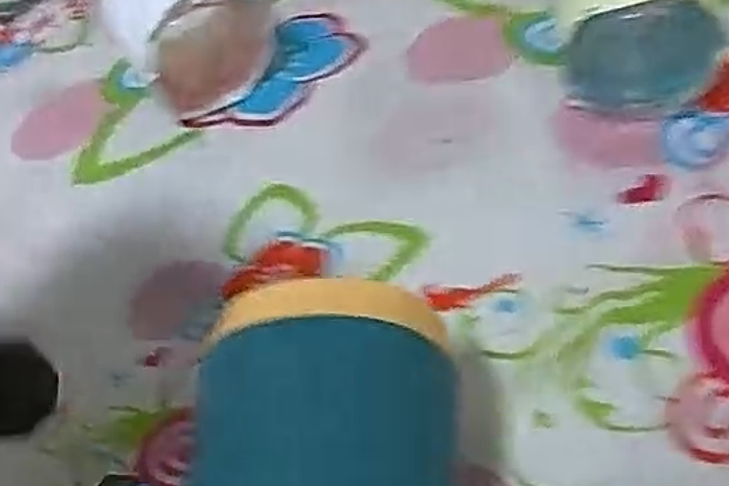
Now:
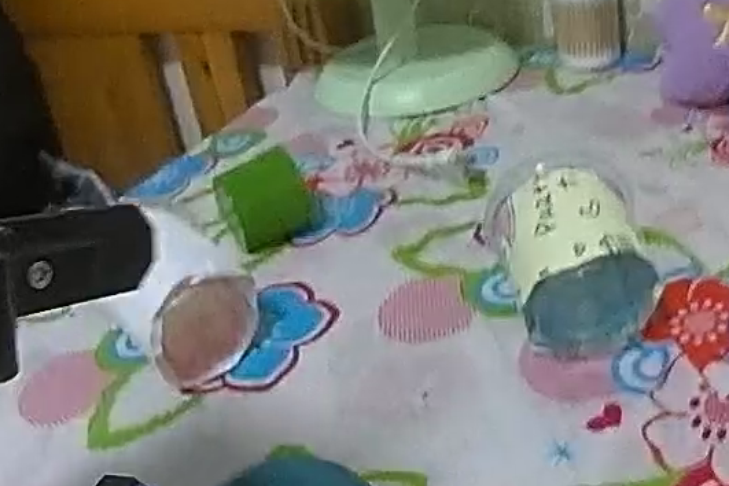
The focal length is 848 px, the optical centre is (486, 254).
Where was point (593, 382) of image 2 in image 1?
[636, 148]
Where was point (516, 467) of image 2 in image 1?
[531, 234]
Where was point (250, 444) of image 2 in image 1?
[242, 183]
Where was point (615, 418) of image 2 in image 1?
[655, 192]
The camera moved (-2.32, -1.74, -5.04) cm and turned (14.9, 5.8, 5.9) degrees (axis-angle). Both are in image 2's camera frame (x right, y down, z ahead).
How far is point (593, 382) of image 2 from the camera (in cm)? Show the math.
Same point in image 1: (636, 148)
Lens distortion: small
Without the rotation = (636, 148) rotated by (-14.9, -5.8, -5.9) degrees = (548, 359)
Shift in x = 548 − 593 = -45 px
Pixels from centre = 548 − 486 = 62 px
Depth = (focal length × move right − pixels from centre × move ahead) / shift = (848 × (-2.32) − 62 × (-5.04)) / (-45) = (-1967.36 − (-312.48)) / (-45) = -1654.88 / (-45) = 36.8 cm
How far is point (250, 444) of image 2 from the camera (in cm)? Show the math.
Same point in image 1: (242, 183)
Lens distortion: too large to triangulate
Estimated depth ≈ 36.1 cm
